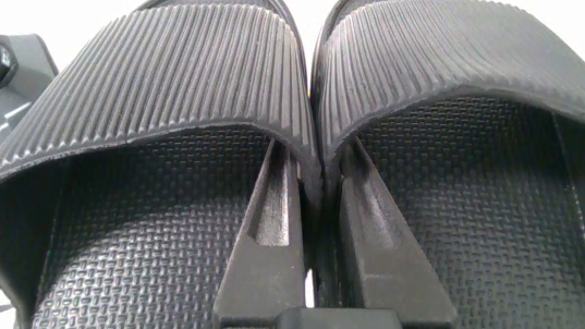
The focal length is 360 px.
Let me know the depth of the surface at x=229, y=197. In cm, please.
Depth: 10.7 cm.

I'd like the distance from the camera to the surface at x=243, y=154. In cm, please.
Roughly 11.5 cm from the viewpoint.

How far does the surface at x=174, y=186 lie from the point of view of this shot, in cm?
That's 10.8 cm.

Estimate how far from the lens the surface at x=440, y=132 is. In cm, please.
Its depth is about 12.0 cm.

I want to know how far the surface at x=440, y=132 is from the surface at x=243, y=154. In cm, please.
Around 6.7 cm, point to point.

